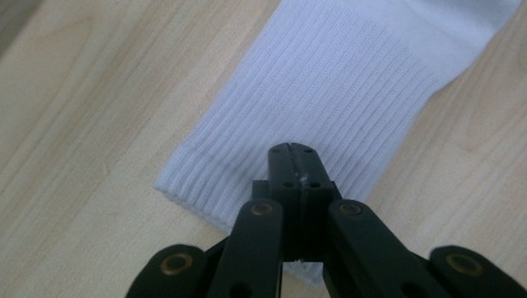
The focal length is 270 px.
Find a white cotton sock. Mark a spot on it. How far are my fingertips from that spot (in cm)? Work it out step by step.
Where the fingertips would meet: at (286, 167), depth ~ 11.4 cm
White cotton sock: at (348, 87), depth ~ 11.7 cm
Forward = object depth - fingertip depth = 11.7 - 11.4 = 0.3 cm
Right of the fingertips ~ 2.7 cm
Down from the fingertips ~ -3.4 cm
Straight-line distance = sqrt(forward**2 + right**2 + down**2) = sqrt(0.3**2 + 2.7**2 + (-3.4)**2) = 4.4 cm
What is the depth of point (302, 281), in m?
0.11
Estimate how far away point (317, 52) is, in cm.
11.9
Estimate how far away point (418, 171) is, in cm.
11.8
